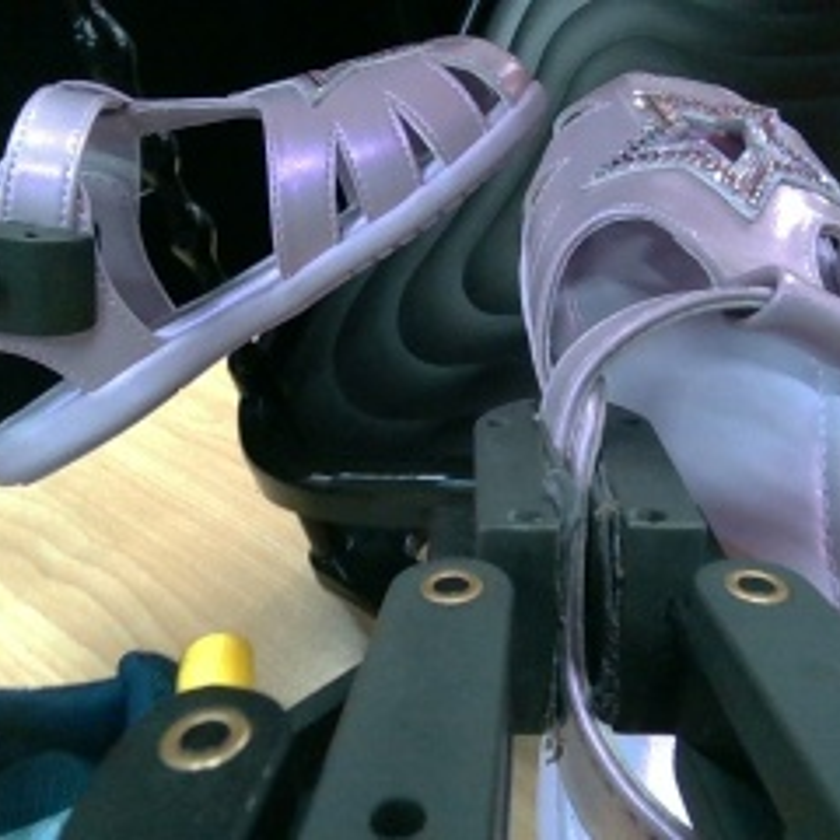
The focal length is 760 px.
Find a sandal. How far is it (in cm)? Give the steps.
Position in the image: (393, 131)
Opposite edges: (142, 103), (285, 319)
Size in pixels = √((285 − 142)² + (319 − 103)²) = 259 px
Physical size ≈ 6.2 cm
Distance from the camera = focal length × physical size ÷ size in pixels = 760 × 6.2 ÷ 259 = 18.2 cm
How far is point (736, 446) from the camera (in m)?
0.130
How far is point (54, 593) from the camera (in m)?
0.378
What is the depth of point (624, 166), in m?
0.132
